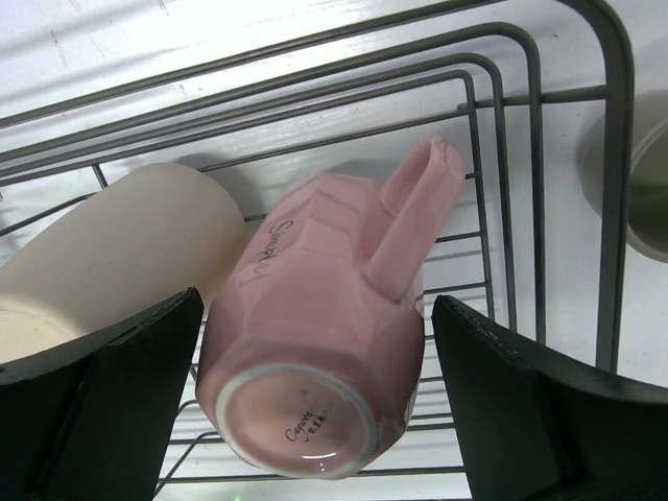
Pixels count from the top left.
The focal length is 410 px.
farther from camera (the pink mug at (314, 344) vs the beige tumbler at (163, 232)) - the beige tumbler
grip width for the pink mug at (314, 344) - 6.6 cm
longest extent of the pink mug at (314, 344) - 11.5 cm
